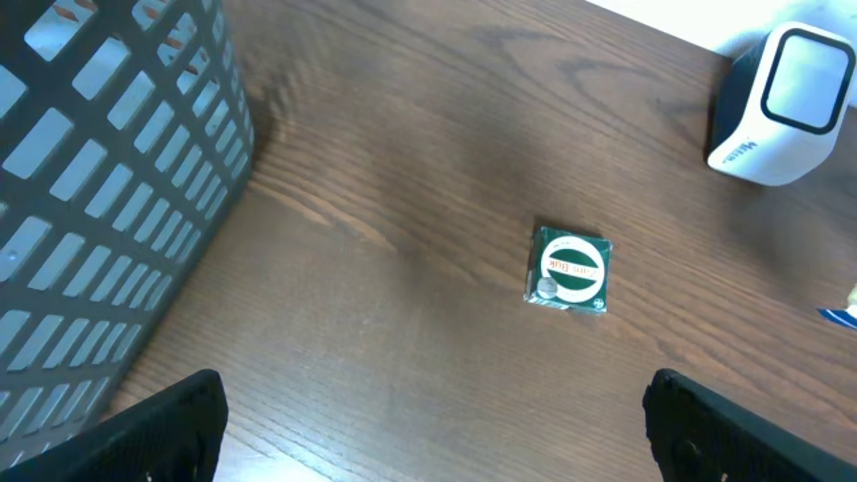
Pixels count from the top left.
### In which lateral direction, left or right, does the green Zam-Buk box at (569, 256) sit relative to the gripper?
right

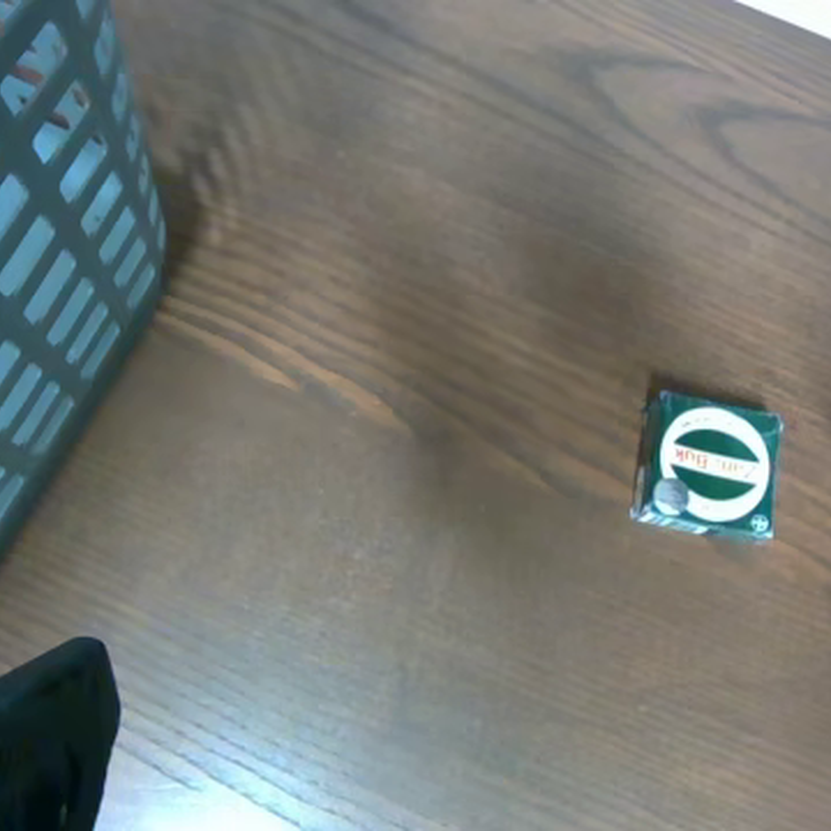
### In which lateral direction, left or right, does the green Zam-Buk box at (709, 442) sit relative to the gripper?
right

